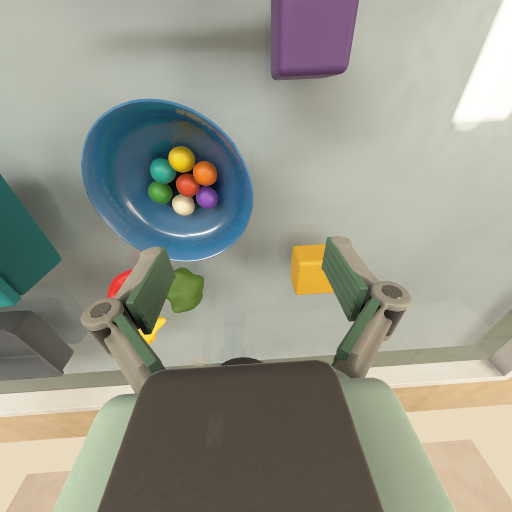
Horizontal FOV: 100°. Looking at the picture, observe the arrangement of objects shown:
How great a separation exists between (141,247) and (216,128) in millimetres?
173

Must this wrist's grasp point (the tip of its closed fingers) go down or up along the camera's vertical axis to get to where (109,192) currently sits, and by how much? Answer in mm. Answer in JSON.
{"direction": "up", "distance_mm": 75}

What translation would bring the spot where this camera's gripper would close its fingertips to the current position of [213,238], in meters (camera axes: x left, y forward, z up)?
(0.054, 0.166, 0.025)

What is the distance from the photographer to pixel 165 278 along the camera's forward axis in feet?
0.410

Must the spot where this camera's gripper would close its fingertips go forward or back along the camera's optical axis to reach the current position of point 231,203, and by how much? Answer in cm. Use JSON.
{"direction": "forward", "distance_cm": 14.9}

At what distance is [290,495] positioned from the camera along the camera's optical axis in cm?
2.3

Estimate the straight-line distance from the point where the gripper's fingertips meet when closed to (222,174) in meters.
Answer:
0.170

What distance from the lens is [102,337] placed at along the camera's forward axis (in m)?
0.088

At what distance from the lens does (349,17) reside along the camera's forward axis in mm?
160

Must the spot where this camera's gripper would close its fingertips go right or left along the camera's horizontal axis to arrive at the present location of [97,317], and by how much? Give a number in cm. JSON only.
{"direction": "left", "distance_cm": 5.8}

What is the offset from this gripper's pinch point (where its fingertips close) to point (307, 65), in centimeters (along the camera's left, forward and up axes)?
(-4.7, 3.8, 15.6)

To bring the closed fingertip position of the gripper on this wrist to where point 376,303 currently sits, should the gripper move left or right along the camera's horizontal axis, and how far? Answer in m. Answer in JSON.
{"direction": "right", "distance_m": 0.054}

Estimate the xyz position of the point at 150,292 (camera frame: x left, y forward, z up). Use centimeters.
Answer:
(5.3, 10.8, -1.8)

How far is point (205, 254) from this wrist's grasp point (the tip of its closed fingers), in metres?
0.169

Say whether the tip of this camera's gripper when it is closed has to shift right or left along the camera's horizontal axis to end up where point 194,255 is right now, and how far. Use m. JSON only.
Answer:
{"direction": "left", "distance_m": 0.079}

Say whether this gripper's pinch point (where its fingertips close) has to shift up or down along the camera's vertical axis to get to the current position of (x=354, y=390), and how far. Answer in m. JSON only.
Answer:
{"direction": "down", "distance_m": 0.031}

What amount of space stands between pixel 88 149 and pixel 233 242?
0.567ft

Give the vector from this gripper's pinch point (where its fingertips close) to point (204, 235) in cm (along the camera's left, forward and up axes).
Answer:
(6.9, 17.1, 3.0)

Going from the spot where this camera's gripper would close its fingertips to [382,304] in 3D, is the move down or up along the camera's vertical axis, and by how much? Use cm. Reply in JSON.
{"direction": "down", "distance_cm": 1.9}

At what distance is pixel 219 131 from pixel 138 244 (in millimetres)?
172
